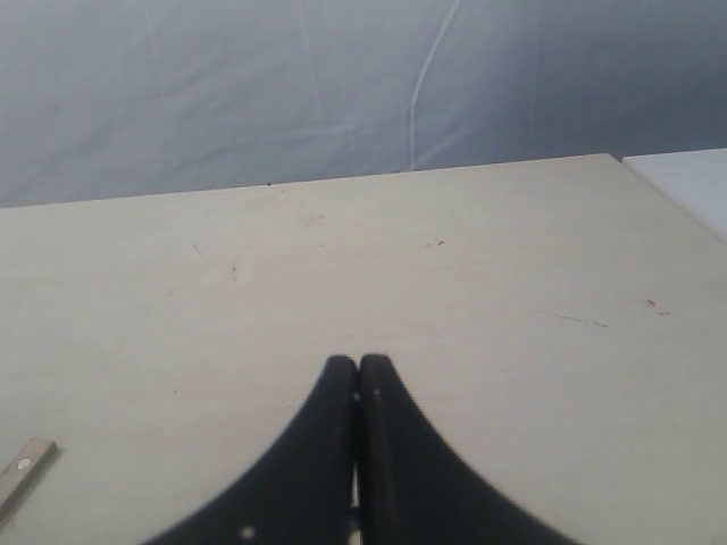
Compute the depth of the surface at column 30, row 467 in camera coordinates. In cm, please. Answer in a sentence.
The camera sees the surface at column 30, row 467 at a depth of 33.6 centimeters.
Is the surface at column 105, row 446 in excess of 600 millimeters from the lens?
no
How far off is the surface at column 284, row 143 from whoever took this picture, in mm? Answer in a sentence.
In camera coordinates, the surface at column 284, row 143 has a depth of 823 millimeters.
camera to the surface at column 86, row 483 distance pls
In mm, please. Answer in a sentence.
From where the picture was taken, the surface at column 86, row 483 is about 328 millimeters away.
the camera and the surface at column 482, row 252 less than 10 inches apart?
no
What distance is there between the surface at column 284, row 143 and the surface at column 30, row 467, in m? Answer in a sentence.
From the surface at column 284, row 143 to the surface at column 30, row 467 it is 0.571 meters.
